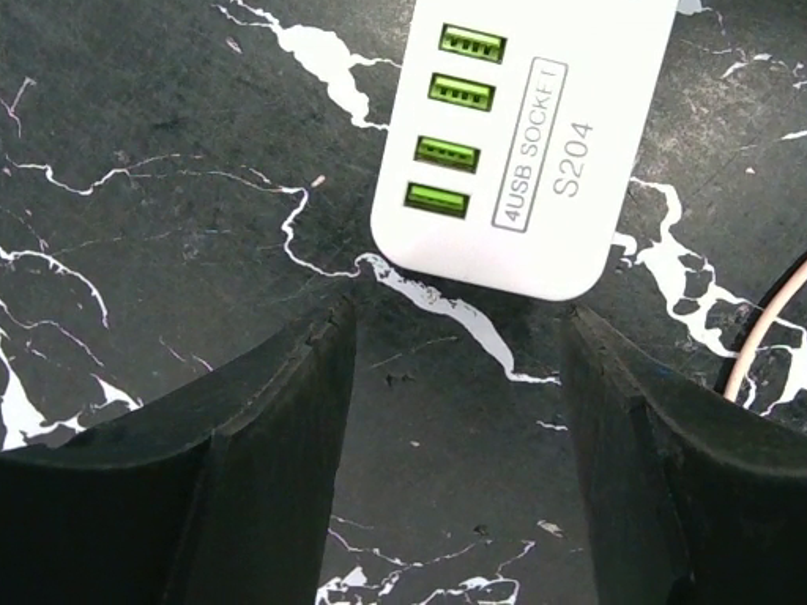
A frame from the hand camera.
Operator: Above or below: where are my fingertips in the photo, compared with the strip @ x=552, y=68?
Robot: below
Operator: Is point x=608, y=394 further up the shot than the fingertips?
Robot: no
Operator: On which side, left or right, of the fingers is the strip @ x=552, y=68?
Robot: right
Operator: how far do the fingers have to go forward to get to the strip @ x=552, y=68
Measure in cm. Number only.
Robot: 2.5
